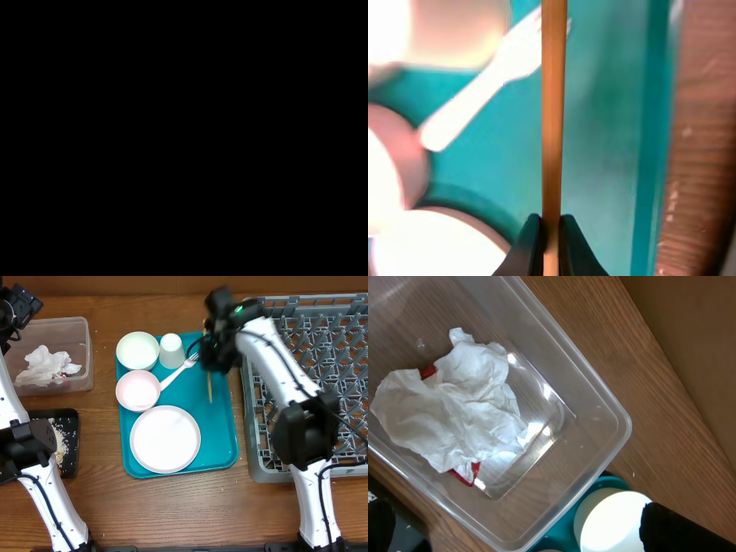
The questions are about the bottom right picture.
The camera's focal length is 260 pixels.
Sighting down the gripper, is the red wrapper at pixel 428,371 within 0.045 metres of that line? Nope.
I need the approach-axis distance from the fingertips to the red wrapper at pixel 428,371. Answer in a sentence. Only counting the approach direction, the red wrapper at pixel 428,371 is forward of the fingertip plane by 0.20 metres.
